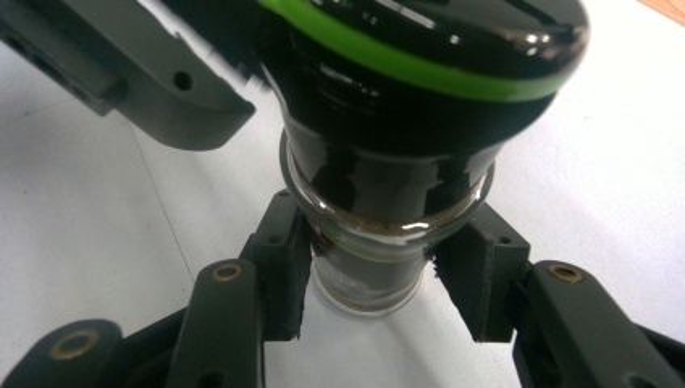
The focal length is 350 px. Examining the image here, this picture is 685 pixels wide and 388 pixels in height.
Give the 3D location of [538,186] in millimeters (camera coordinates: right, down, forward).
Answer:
(86, -4, 152)

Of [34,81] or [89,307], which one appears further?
[34,81]

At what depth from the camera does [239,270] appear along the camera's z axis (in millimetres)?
68

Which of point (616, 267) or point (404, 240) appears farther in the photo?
point (616, 267)

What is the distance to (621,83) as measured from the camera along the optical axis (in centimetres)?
18.2

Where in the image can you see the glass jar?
(380,219)

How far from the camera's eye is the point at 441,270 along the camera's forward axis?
3.81 inches

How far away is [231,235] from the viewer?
5.62 inches

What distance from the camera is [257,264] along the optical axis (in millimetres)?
72

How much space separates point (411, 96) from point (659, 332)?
14.6 cm

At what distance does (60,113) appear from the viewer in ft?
0.577

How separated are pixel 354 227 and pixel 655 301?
135 millimetres

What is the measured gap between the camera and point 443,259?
9.5cm

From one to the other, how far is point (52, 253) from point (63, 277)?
0.013m

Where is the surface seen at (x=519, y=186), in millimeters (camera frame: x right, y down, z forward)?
(78, -4, 152)

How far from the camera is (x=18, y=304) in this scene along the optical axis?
0.130 meters

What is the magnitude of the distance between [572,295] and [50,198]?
0.628ft
